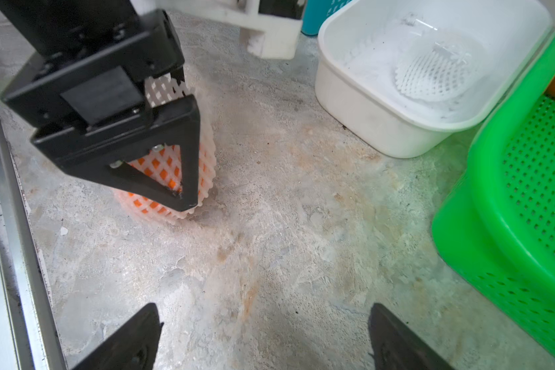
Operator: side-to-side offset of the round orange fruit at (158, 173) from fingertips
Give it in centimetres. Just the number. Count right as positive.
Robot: -6.9
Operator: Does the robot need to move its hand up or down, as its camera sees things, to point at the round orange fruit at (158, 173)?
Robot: up
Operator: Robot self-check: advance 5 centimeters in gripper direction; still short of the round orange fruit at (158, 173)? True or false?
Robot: true
